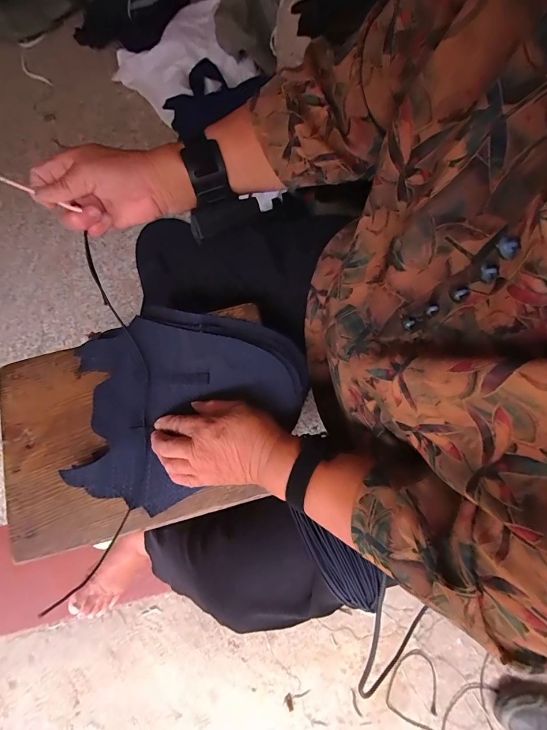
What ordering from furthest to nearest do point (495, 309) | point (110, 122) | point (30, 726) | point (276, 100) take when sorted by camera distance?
point (110, 122) > point (30, 726) > point (276, 100) > point (495, 309)

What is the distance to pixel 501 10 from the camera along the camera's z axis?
15.9 centimetres

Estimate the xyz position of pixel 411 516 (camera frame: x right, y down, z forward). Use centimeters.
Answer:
(10.2, 11.2, 26.0)

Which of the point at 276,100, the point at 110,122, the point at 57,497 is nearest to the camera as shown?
the point at 276,100

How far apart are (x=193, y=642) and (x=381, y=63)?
0.985 metres

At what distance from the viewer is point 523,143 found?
0.553 ft

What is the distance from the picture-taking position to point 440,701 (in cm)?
75.6

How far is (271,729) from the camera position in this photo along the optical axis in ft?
2.472

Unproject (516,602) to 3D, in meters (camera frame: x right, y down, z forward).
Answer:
(0.141, 0.137, 0.205)

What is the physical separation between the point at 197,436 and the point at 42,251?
0.910m

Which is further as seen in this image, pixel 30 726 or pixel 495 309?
pixel 30 726

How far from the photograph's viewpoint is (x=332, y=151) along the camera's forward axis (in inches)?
12.40

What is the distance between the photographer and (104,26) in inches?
39.21

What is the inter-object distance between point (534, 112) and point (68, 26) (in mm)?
1461

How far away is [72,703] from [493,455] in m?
1.011

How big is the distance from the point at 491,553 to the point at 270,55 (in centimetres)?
107.1

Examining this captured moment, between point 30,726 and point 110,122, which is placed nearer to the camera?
point 30,726

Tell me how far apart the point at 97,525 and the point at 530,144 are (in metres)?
0.496

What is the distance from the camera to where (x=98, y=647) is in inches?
29.92

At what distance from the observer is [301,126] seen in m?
0.300

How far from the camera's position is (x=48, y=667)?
29.75 inches

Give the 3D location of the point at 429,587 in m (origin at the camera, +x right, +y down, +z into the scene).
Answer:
(0.113, 0.160, 0.256)

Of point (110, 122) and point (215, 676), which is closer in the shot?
point (215, 676)
